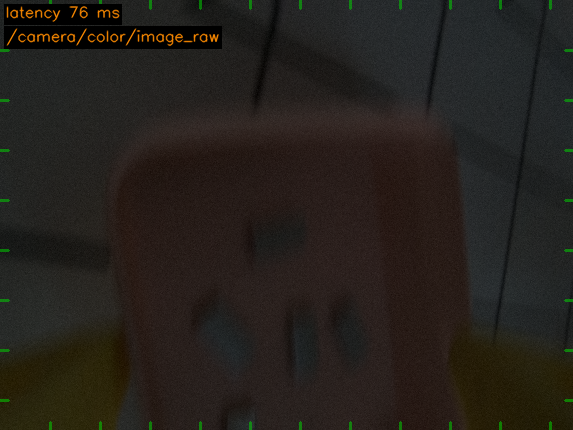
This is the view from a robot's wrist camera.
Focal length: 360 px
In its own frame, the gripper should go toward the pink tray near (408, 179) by 2 inches right and 1 inch up.
